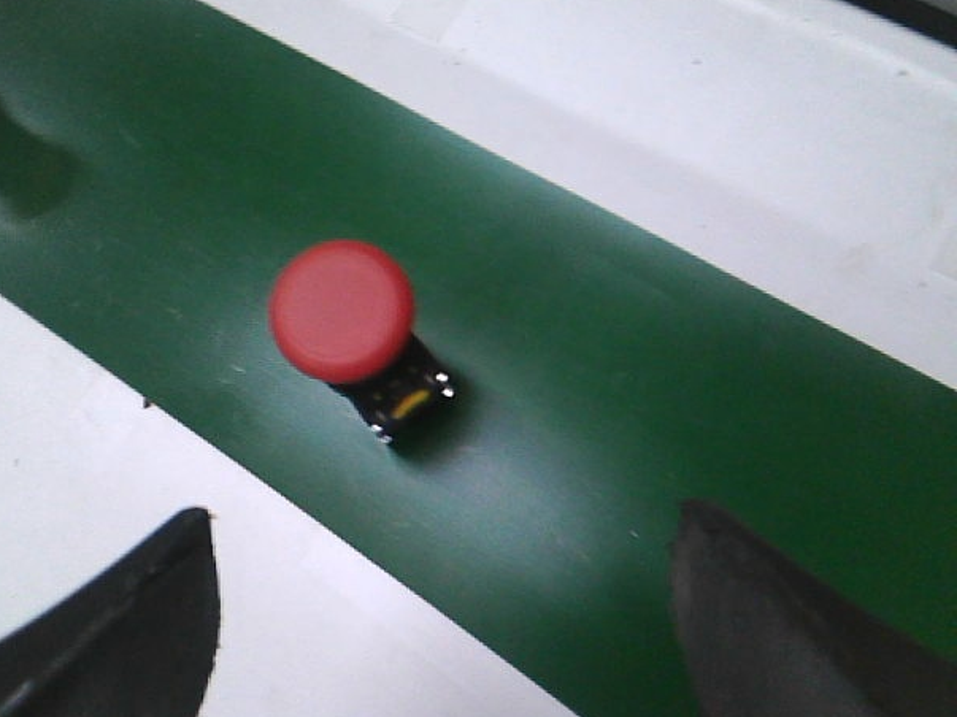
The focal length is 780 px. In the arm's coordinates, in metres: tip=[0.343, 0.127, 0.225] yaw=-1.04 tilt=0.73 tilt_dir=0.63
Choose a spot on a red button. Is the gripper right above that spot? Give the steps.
Red button: at (342, 305)
Spot straight below the gripper: (504, 611)
Offset right in the image ≈ -0.036 m
Offset up in the image ≈ 0.072 m
Image right, in the arm's axes = (cos(yaw), sin(yaw)) = (cos(-1.04), sin(-1.04)) = (0.506, -0.862)
Image up, in the arm's axes = (-sin(yaw), cos(yaw)) = (0.862, 0.506)
Move = offset right × image right + offset up × image up = -0.036 × (0.506, -0.862) + 0.072 × (0.862, 0.506) = (0.044, 0.067) m
Goal = tip + move = (0.343, 0.127) + (0.044, 0.067) = (0.387, 0.194) m
Distance to move = √(0.044² + 0.067²) = 0.080 m
Lined up (within 0.02 m)? 0.080 ≥ 0.02, so no
